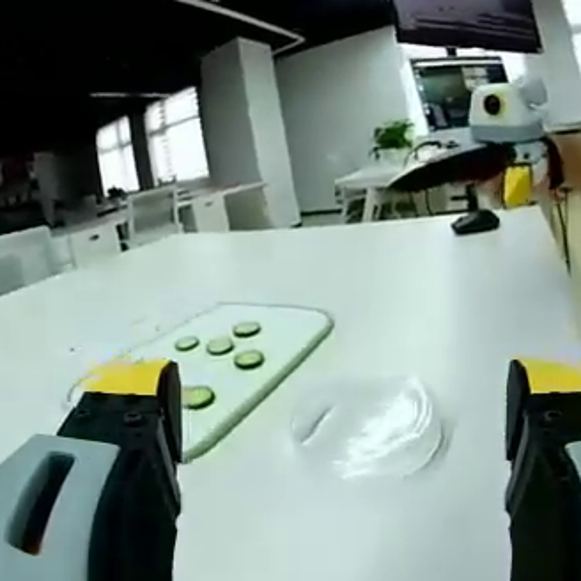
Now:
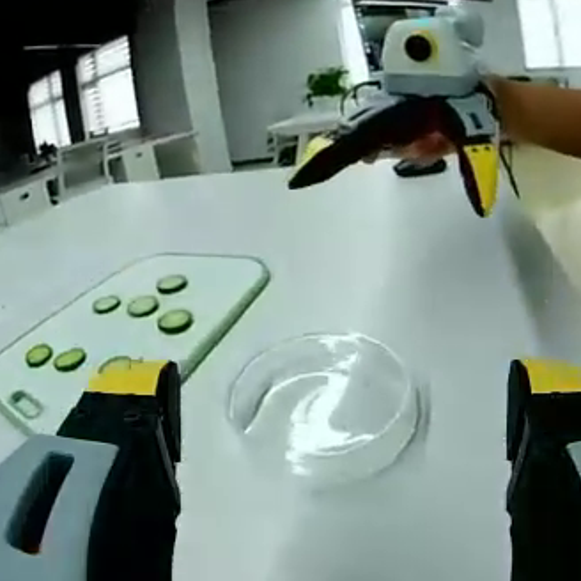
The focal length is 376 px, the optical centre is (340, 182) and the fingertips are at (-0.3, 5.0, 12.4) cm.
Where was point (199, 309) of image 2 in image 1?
[270, 350]
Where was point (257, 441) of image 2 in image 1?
[312, 460]
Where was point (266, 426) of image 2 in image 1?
[321, 448]
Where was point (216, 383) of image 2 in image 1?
[281, 412]
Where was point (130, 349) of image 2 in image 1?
[206, 381]
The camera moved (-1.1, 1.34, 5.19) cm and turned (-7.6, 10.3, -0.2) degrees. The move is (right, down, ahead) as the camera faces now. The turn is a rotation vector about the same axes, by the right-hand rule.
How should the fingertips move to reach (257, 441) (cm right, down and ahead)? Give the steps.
Same point in image 1: (312, 460)
Lens distortion: too large to triangulate
Depth ~ 16.3 cm
Right of the camera ~ -4.5 cm
Down from the camera ~ 14.0 cm
Offset = (right, down, depth) - fingertips = (-4.5, 14.0, 16.3) - (-0.3, 5.0, 12.4) = (-4.2, 9.0, 3.9) cm
If I closed now, would that point be between the fingertips? no
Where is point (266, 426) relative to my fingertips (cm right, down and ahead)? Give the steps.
Same point in image 1: (321, 448)
Lens distortion: too large to triangulate
Depth ~ 17.4 cm
Right of the camera ~ -4.1 cm
Down from the camera ~ 13.6 cm
Offset = (right, down, depth) - fingertips = (-4.1, 13.6, 17.4) - (-0.3, 5.0, 12.4) = (-3.8, 8.6, 5.0) cm
If I closed now, would that point be between the fingertips? no
